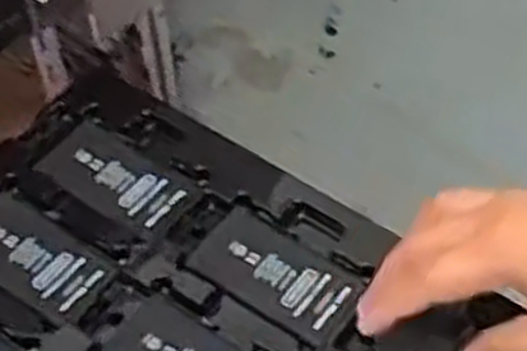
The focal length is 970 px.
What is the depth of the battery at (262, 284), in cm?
48.7
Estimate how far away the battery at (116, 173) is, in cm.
52.3
